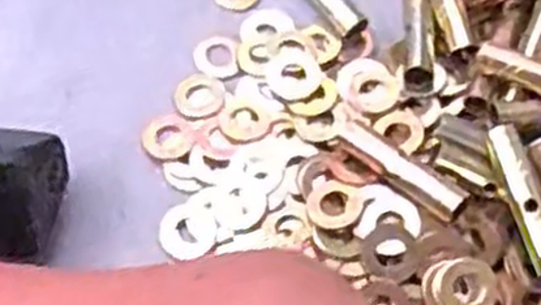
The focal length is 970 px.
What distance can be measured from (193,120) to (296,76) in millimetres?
36

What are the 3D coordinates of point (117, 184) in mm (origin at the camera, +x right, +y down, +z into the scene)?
(-46, 10, 291)

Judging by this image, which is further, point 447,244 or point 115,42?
point 115,42

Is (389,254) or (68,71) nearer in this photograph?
(389,254)

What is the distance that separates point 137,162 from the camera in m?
0.295

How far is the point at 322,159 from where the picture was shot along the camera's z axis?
0.948 ft

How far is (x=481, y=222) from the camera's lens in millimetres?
273

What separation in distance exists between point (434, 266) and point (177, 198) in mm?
77

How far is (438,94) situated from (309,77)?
41mm

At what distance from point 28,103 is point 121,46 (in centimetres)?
3.5

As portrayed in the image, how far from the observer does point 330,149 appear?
0.954ft

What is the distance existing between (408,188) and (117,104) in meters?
0.094

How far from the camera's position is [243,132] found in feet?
0.982

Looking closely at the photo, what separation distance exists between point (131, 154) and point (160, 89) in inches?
0.96

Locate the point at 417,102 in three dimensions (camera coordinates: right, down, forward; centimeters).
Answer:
(4.6, -1.6, 30.1)

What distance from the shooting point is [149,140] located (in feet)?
0.975

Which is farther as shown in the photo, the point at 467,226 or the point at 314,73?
the point at 314,73

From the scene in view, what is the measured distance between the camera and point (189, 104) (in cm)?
30.3

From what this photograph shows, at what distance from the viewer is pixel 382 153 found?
288 mm

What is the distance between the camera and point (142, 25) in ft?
1.035

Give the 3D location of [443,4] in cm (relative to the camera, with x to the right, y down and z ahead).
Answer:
(5.5, -4.7, 30.8)
